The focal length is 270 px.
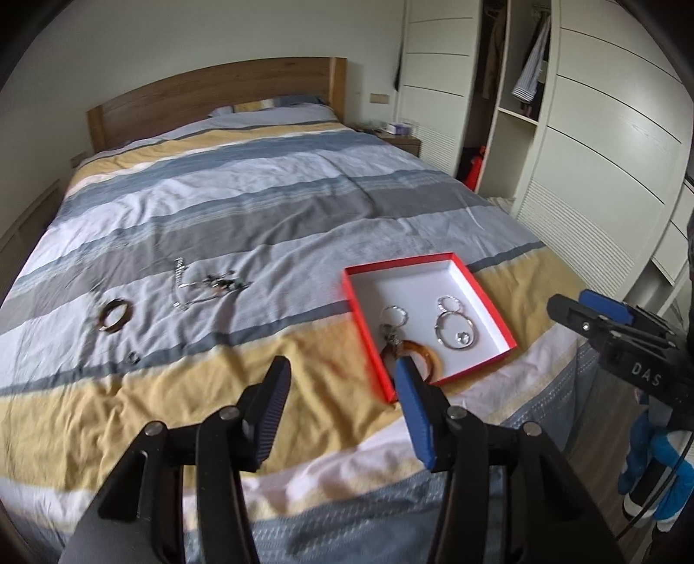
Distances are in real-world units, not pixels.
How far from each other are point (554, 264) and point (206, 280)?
750 millimetres

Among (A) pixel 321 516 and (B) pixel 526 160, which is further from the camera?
(B) pixel 526 160

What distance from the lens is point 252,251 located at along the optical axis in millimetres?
470

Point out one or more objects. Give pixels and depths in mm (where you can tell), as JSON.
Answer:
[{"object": "white wardrobe", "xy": [607, 152]}, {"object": "wooden headboard", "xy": [217, 93], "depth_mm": 1210}, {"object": "brown bangle", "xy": [115, 316]}, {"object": "amber bangle", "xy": [427, 358]}, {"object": "bed", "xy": [260, 195], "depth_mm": 636}, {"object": "small ring", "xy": [132, 358]}]

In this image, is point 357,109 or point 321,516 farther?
point 357,109

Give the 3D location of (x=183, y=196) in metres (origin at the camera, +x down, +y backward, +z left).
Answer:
(-0.282, -0.647, 0.472)

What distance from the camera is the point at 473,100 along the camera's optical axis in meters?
1.158

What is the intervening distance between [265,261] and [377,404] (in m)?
0.305

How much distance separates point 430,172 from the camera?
806 millimetres

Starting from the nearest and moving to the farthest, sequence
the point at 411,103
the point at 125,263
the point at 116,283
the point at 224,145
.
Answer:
the point at 116,283
the point at 125,263
the point at 224,145
the point at 411,103

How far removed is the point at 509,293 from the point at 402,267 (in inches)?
8.52

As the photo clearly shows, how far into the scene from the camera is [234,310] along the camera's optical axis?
37.5cm

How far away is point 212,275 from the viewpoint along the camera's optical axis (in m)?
0.422

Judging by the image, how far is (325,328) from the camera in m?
0.364

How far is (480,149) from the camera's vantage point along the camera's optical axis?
142.0 centimetres

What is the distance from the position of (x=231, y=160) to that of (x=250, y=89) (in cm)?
92.5

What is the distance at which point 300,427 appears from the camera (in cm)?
26.2

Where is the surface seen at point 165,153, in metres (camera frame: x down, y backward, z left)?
(-0.701, -0.989, 0.905)
